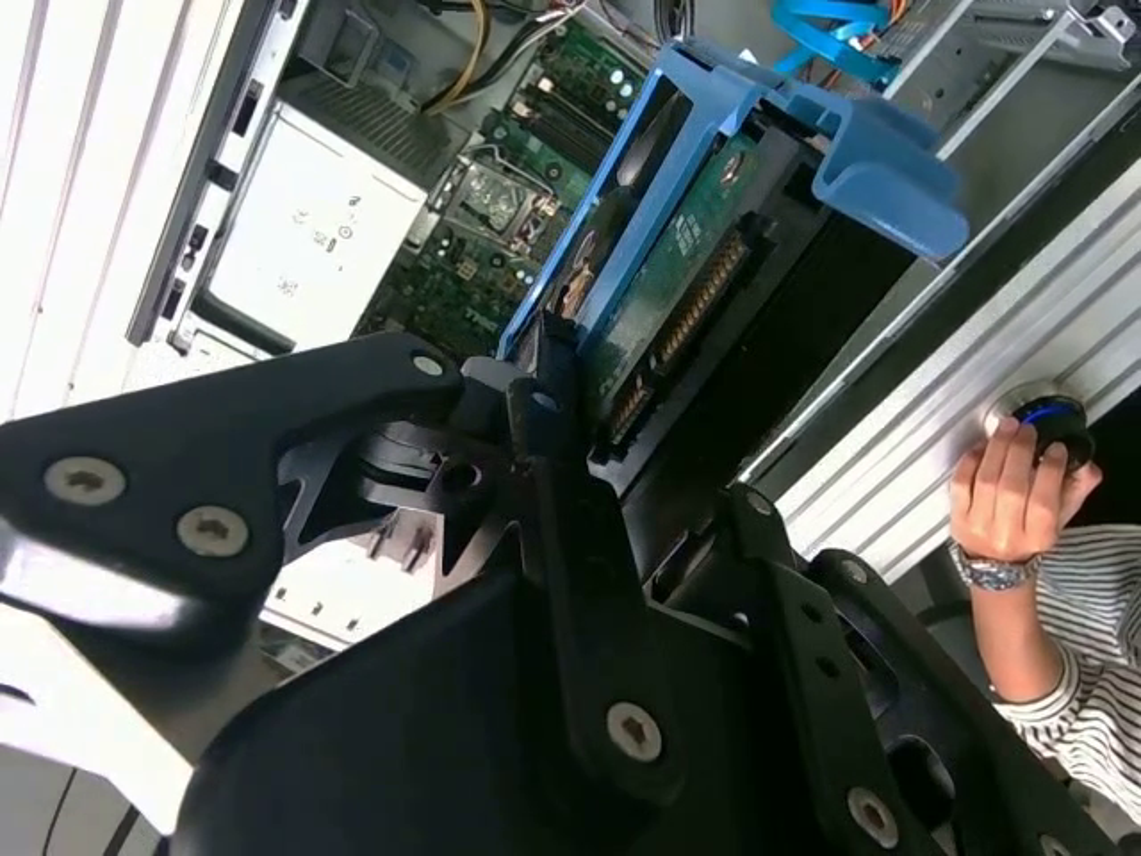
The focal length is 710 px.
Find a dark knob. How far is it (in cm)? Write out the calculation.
Pixel: (1056, 414)
Edge pixels: (1039, 398), (1082, 464)
Size in the image = sqrt((1082 - 1039)^2 + (464 - 398)^2) = 79 px
Actual size: about 6.0 cm
Distance from the camera = focal length * actual size / size in the image = 710 * 6.0 / 79 = 53.9 cm
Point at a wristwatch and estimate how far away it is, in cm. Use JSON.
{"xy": [992, 575], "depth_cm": 64.0}
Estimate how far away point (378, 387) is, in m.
0.098
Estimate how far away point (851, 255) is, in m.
0.105
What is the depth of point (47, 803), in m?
1.177
